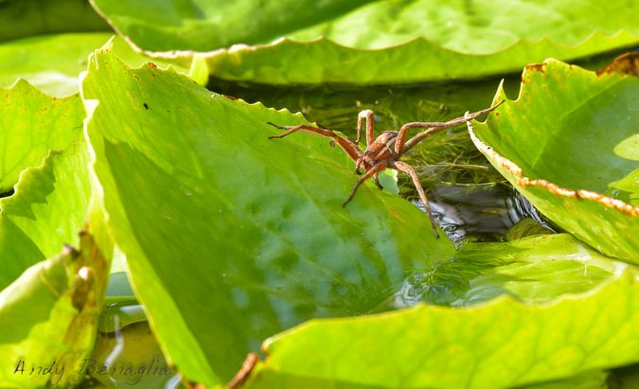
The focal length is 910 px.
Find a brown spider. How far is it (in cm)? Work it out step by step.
Position in the image: (383, 147)
Endpoints: (270, 137), (501, 103)
Size in pixels = sqrt((501 - 270)**2 + (137 - 103)**2) = 233 px
Actual size ~ 7.0 cm
Depth = focal length * actual size / size in pixels = 910 * 7.0 / 233 = 27.3 cm
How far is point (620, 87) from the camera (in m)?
0.270
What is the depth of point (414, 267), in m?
0.224
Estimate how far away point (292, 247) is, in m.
0.218
